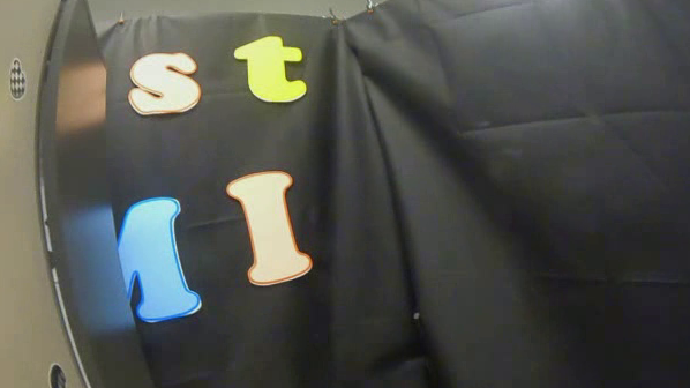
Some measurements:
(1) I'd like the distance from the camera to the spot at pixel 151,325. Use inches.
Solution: 26.4 inches
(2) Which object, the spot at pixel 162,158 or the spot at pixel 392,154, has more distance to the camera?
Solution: The spot at pixel 392,154
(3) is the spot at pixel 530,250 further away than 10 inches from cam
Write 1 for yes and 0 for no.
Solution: 1
